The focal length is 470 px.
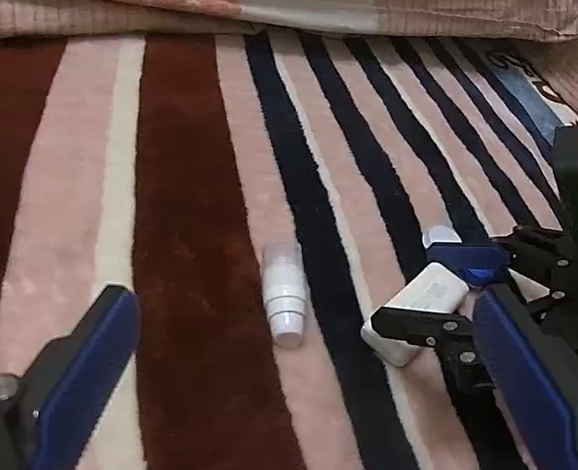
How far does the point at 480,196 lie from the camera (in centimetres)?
39.8

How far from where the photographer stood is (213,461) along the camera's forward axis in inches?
7.98

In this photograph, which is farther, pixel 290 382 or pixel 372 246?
pixel 372 246

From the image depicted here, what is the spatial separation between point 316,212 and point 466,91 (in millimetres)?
332

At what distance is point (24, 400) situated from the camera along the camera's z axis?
0.07m

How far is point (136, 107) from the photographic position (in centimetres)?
34.8

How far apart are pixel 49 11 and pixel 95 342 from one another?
0.38 metres

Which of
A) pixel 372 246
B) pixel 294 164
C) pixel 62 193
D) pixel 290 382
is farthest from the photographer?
pixel 294 164

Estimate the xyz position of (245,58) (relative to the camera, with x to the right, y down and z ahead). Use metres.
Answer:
(-0.045, -0.177, 0.447)

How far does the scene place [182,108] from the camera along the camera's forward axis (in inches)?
14.36

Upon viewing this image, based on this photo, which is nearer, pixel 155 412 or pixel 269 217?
pixel 155 412

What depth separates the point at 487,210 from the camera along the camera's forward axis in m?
0.39

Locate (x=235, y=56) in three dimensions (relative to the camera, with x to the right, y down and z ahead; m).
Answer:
(-0.055, -0.177, 0.443)

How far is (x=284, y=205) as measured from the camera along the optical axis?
32.7 centimetres

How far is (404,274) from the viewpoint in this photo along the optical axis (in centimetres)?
31.7

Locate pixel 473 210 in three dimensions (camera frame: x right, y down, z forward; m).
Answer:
(0.160, -0.018, 0.383)

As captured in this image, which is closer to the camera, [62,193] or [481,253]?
[62,193]

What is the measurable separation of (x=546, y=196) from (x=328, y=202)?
25.2 centimetres

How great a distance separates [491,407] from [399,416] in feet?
0.22

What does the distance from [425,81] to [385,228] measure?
27.5 cm

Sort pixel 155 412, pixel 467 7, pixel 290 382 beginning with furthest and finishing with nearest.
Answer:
pixel 467 7 > pixel 290 382 > pixel 155 412

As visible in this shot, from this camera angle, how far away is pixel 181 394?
220mm

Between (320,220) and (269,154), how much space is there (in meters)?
0.07
